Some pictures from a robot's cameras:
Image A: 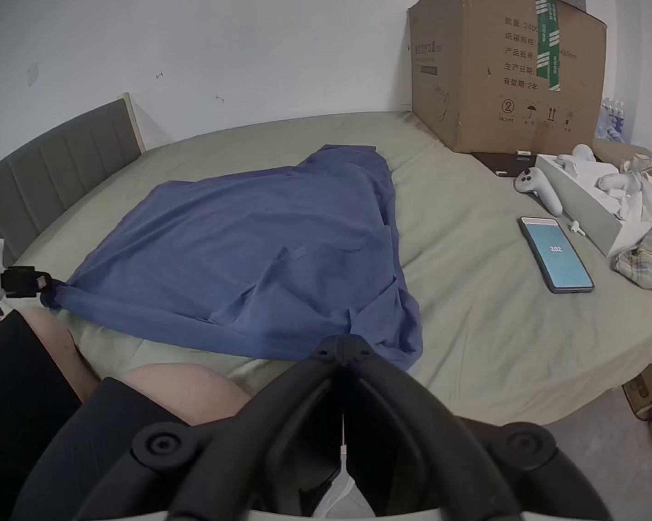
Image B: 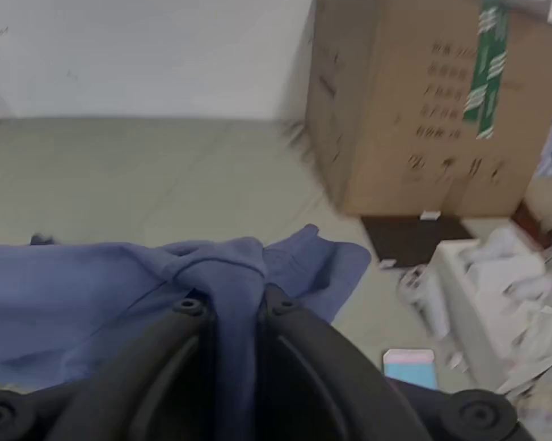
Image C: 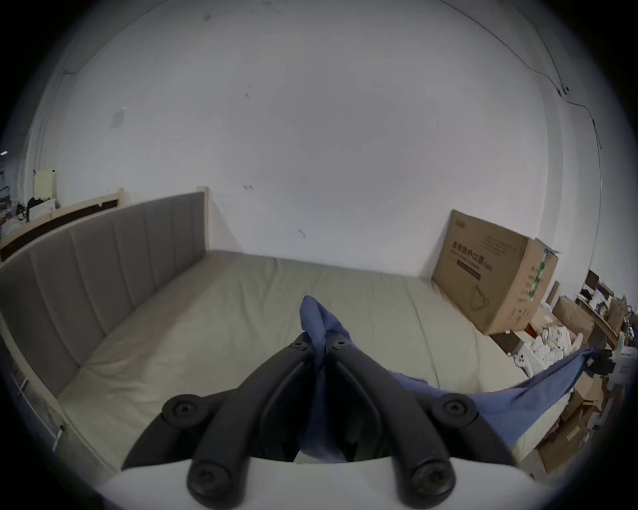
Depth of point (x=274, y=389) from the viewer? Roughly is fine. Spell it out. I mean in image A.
eight centimetres
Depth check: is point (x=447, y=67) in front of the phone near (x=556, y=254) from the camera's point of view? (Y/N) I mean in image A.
N
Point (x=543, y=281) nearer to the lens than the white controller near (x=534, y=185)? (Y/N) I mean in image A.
Y
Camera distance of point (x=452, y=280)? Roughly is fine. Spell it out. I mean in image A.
twenty-nine centimetres
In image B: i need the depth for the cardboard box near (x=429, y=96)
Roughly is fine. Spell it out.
fifty-five centimetres
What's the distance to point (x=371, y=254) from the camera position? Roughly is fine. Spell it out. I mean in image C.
one hundred thirteen centimetres
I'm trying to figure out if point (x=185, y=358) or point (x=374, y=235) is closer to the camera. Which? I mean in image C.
point (x=185, y=358)
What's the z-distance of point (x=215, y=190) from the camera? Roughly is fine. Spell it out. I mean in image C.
ninety-seven centimetres
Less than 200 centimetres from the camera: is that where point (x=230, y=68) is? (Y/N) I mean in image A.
Y
